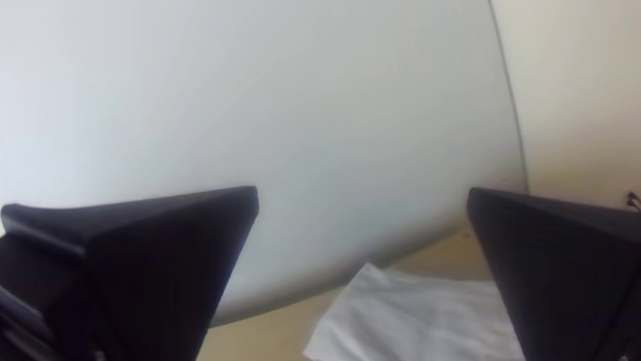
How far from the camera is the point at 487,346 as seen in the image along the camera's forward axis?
0.308 m

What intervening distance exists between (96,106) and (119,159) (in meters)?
0.124

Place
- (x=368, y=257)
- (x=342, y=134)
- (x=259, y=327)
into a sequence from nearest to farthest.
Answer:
1. (x=259, y=327)
2. (x=342, y=134)
3. (x=368, y=257)

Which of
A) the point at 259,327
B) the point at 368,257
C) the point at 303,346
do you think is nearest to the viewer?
the point at 303,346

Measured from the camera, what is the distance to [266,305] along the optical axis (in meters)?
0.839

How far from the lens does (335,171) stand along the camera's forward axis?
0.730m

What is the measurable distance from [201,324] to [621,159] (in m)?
1.366

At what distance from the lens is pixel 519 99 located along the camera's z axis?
730 mm

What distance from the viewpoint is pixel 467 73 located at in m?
0.689

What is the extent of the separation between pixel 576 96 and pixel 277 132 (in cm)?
82.0

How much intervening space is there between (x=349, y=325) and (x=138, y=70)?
59.6cm

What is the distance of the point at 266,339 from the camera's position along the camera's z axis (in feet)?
1.820

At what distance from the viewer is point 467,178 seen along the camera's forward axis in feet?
2.579

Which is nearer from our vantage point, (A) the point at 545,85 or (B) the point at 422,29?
(B) the point at 422,29

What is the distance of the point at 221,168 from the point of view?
69.8 centimetres

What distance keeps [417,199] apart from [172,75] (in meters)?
0.601

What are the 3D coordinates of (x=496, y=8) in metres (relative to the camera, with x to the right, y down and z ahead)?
(0.402, -0.383, 0.639)

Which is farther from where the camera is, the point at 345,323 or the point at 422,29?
the point at 422,29

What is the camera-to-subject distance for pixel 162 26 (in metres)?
0.580

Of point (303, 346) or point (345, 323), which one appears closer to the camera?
point (345, 323)

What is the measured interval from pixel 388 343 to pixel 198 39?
1.972ft

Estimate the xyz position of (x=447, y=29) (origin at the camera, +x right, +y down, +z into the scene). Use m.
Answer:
(0.270, -0.318, 0.647)

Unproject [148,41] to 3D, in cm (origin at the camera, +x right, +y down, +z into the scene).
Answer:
(-35.5, -25.5, 58.7)
